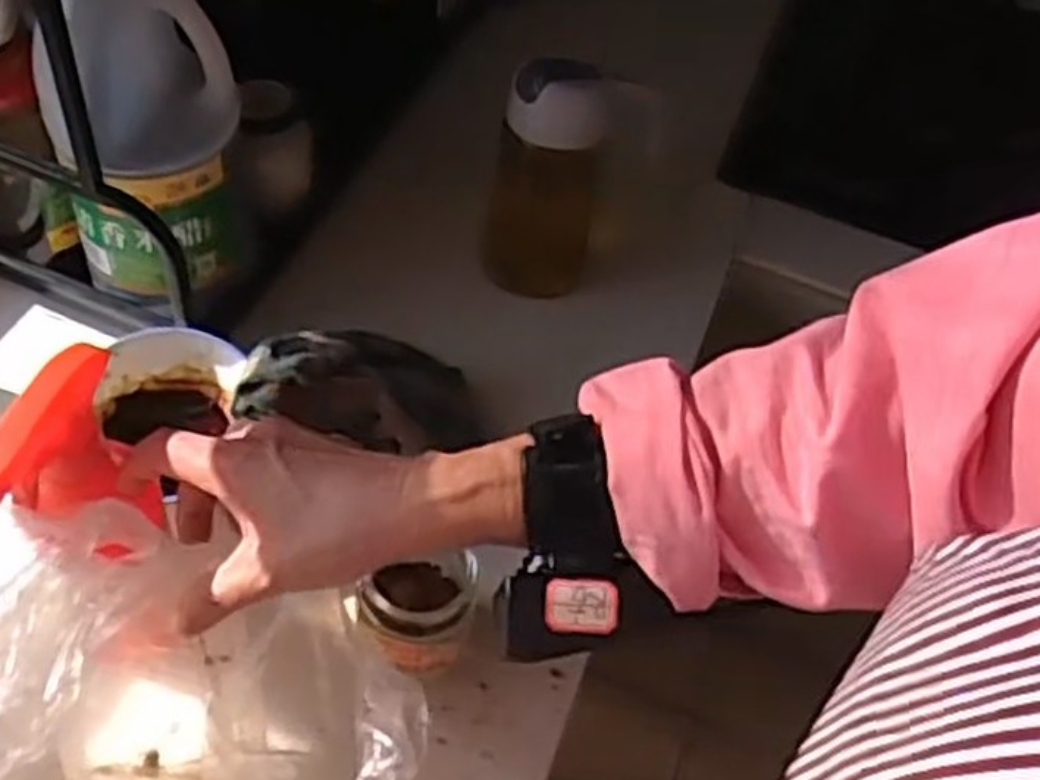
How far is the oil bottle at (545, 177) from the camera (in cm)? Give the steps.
Edges: (568, 58), (527, 297)
Real size ≈ 17.6 cm
Apparent size = √((568 - 527)² + (297 - 58)²) = 242 px
Focal length ≈ 1040 px
Depth = focal length · real size / apparent size = 1040 · 17.6 / 242 = 75.6 cm
